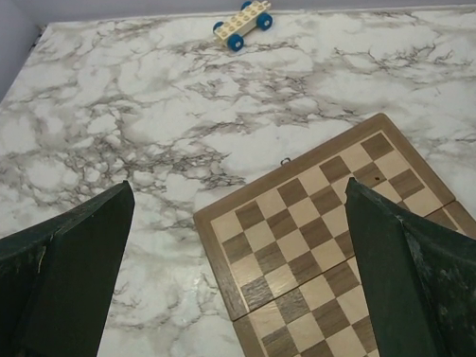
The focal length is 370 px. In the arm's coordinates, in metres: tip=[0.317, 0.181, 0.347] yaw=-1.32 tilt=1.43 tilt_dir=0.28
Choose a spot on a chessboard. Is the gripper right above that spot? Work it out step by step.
Chessboard: at (276, 240)
Going straight down, the gripper lands at: (316, 305)
Error right in the picture ≈ -0.040 m
Error up in the picture ≈ 0.074 m
Picture right, in the arm's axes = (cos(yaw), sin(yaw)) = (cos(-1.32), sin(-1.32)) = (0.248, -0.969)
Picture up, in the arm's axes = (-sin(yaw), cos(yaw)) = (0.969, 0.248)
Move = error right × picture right + error up × picture up = -0.040 × (0.248, -0.969) + 0.074 × (0.969, 0.248) = (0.062, 0.057) m
Goal = tip + move = (0.317, 0.181) + (0.062, 0.057) = (0.379, 0.238) m
Length of the move = √(0.062² + 0.057²) = 0.084 m
Lined up (within 0.02 m)? 0.084 ≥ 0.02, so no
